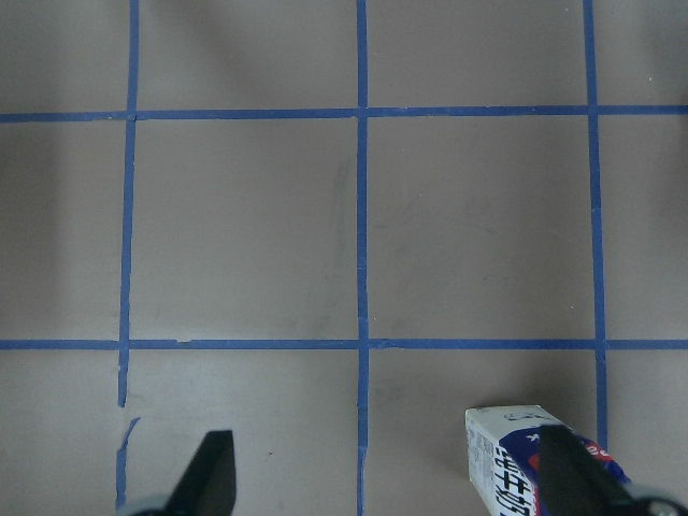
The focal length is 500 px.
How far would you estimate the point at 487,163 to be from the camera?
20.19 inches

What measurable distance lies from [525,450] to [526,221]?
237 mm

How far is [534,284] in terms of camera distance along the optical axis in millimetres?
506

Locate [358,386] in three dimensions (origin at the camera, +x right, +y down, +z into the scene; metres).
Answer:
(0.008, 0.134, 0.504)

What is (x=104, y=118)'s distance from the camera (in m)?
0.523

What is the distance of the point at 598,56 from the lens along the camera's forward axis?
516mm

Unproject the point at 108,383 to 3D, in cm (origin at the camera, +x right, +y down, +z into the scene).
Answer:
(-24.9, 13.2, 50.9)

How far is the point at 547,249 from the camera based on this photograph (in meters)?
0.507

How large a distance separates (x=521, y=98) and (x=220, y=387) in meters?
0.430

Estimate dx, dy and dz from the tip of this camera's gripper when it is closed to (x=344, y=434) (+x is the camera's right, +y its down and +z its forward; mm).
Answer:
(-17, 122, 342)

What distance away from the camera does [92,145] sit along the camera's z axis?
1.713 ft

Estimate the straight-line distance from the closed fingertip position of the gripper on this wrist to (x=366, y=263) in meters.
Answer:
0.354

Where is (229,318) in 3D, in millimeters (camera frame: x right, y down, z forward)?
(-124, 66, 510)

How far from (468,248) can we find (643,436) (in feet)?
0.842

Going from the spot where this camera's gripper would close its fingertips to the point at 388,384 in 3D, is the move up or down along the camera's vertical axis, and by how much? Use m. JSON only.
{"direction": "down", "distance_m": 0.071}

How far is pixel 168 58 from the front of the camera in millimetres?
525

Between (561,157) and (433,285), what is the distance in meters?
0.187

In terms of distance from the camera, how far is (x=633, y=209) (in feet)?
1.665

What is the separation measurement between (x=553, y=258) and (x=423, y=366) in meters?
0.172

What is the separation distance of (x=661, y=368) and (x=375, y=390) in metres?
0.289

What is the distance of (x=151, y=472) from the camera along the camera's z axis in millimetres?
504

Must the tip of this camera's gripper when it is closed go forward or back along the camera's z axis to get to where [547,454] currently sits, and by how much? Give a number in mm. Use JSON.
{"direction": "back", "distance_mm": 21}
